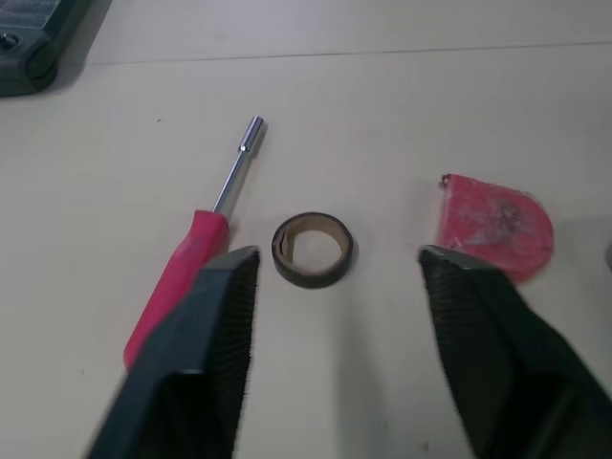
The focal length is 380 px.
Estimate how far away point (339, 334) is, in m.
0.178
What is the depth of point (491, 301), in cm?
6.8
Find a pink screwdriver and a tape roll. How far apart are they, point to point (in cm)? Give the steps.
Pink screwdriver: pixel (205, 239), depth ≈ 19.2 cm
Tape roll: pixel (326, 224), depth ≈ 21.0 cm
Gap in the image plane ≈ 6.4 cm
Depth gap = 21.0 − 19.2 = 1.8 cm
Distance = √(gap in the image plane² + depth gap²) = √(6.4² + 1.8²) = 6.6 cm
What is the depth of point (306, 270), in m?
0.199
